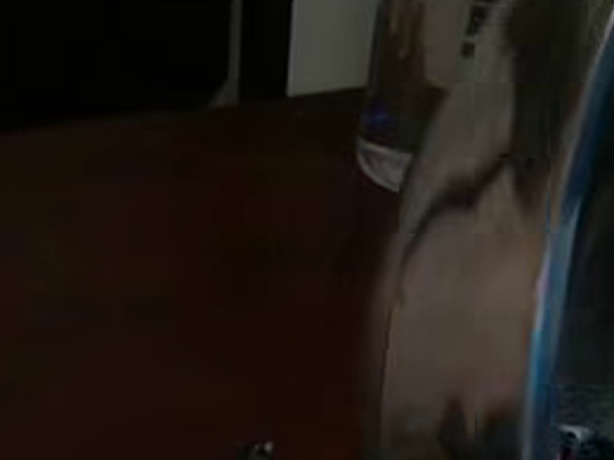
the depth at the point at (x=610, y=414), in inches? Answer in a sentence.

From the viewpoint of this photo, the point at (x=610, y=414) is 5.2 in away.

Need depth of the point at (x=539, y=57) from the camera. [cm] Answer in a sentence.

Relative to the camera, the point at (x=539, y=57) sits at a depth of 8.3 cm.

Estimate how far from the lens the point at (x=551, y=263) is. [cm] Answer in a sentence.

The point at (x=551, y=263) is at a depth of 7.5 cm.

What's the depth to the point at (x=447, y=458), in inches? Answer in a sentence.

The estimated depth of the point at (x=447, y=458) from the camera is 3.2 in.

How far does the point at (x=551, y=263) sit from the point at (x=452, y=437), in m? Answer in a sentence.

Going straight from the point at (x=452, y=437) to the point at (x=551, y=263) covers 0.017 m.

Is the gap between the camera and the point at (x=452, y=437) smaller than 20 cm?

Yes.

